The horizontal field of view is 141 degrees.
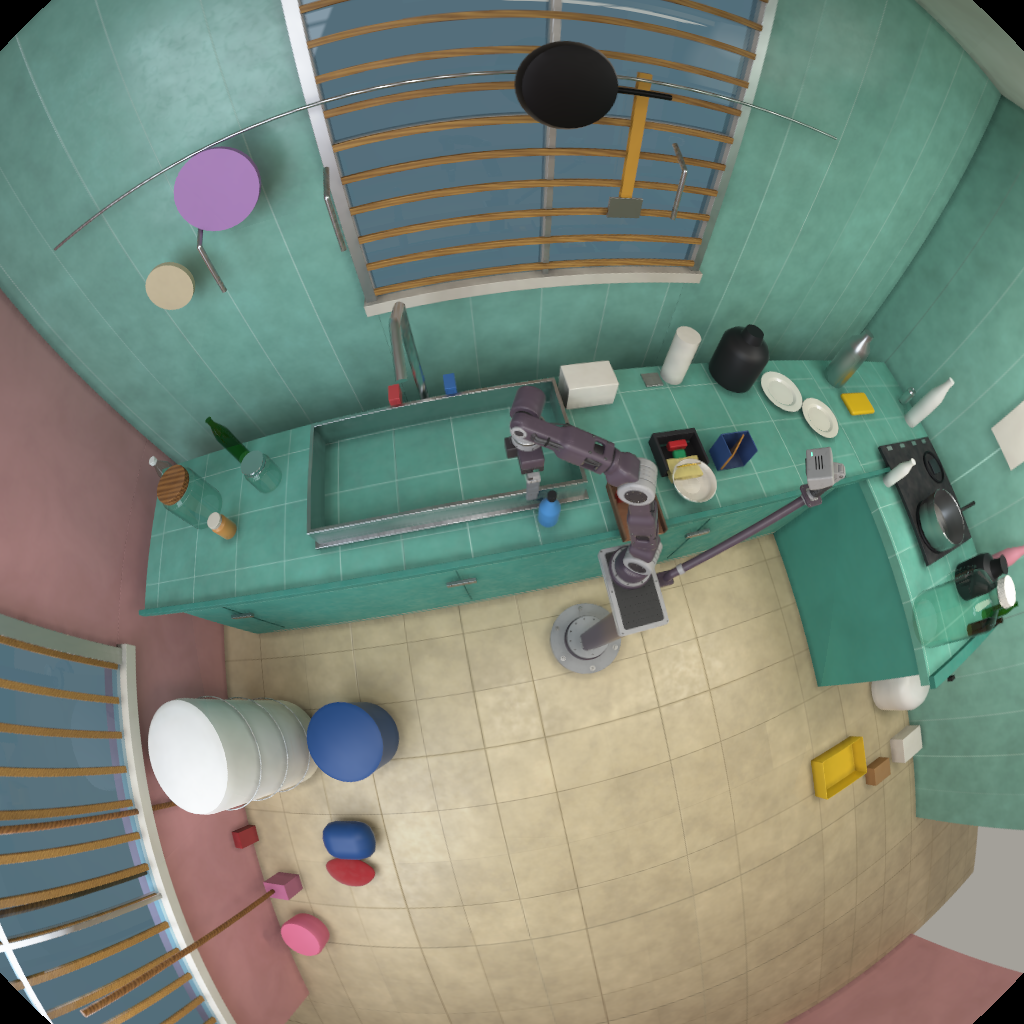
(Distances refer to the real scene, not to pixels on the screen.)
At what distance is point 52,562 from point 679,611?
2930 millimetres

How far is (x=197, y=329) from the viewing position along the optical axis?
1.165 metres

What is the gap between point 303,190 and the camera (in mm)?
863

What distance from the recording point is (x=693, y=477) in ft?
4.526

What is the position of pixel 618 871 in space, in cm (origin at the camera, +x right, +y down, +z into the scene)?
(54.5, 183.9, 151.3)

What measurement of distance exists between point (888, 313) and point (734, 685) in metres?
2.404

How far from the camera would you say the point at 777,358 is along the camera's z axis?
2.039m

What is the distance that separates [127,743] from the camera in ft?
3.216

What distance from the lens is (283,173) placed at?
0.787 m

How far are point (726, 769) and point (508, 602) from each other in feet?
4.992

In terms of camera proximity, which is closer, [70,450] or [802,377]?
[70,450]

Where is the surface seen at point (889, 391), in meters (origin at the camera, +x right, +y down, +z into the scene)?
(2.178, -0.695, 1.620)

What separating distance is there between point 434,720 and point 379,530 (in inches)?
44.69

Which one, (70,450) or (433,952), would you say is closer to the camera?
(70,450)

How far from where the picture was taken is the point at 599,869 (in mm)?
1525

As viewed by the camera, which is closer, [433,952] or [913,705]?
[433,952]

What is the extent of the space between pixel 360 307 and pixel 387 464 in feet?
2.000

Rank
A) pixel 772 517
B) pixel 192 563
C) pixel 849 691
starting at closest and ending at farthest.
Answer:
pixel 772 517 → pixel 192 563 → pixel 849 691

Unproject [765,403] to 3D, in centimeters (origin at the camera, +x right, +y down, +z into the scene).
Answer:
(110.6, -47.4, 153.8)

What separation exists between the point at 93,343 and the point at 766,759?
12.438 feet

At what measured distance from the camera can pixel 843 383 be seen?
5.092 feet

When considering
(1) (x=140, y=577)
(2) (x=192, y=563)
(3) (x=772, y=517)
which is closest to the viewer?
(3) (x=772, y=517)

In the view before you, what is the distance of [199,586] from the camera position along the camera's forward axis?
124.2 centimetres
